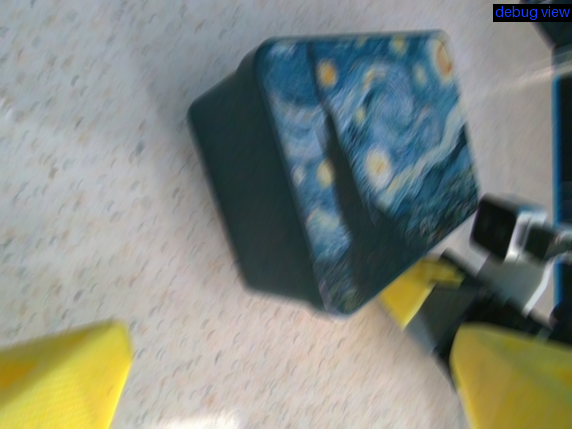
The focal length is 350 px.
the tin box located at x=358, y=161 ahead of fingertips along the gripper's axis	9.9 centimeters
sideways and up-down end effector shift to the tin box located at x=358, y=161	right: 3.3 centimeters; up: 1.7 centimeters
